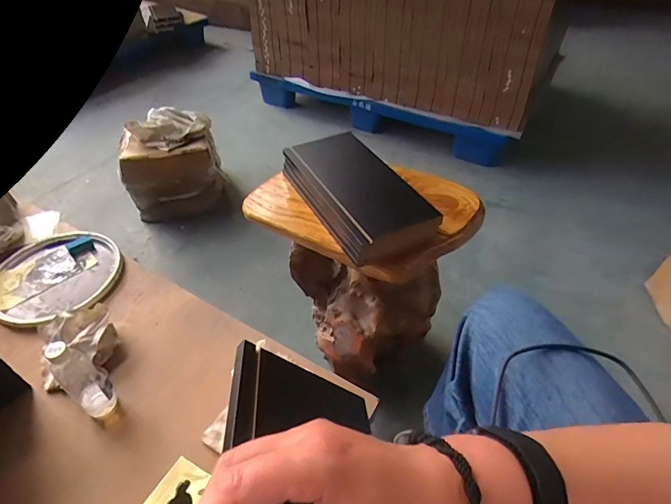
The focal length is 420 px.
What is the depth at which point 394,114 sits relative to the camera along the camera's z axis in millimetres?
1790

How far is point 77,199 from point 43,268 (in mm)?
584

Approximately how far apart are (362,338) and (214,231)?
0.75 metres

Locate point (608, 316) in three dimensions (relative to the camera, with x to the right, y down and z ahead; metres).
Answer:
(0.711, 0.168, 1.107)

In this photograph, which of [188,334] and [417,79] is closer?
[188,334]

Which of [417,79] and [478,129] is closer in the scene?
[478,129]

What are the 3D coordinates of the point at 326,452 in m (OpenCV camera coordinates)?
(-0.004, 0.090, 0.191)

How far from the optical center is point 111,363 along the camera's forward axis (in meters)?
0.88

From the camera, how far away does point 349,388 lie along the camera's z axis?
0.85 metres

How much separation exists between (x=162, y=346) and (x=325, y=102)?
141.5cm

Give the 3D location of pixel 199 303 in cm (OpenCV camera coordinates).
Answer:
(-31.5, 11.9, 98.3)

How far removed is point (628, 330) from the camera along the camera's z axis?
109.0cm

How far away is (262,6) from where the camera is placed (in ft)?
6.05

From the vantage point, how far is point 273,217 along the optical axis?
749 millimetres

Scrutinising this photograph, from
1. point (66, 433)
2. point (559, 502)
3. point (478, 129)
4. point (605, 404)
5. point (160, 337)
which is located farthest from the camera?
point (478, 129)

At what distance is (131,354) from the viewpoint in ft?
2.96

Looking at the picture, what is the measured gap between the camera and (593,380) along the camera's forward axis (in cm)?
46.3

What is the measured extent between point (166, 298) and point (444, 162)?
1364mm

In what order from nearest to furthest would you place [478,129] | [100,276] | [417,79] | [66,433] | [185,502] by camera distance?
1. [185,502]
2. [66,433]
3. [100,276]
4. [478,129]
5. [417,79]

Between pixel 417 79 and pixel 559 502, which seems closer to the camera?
pixel 559 502

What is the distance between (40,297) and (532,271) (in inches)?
53.94

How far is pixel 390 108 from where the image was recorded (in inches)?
69.19

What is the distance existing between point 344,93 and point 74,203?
45.82 inches
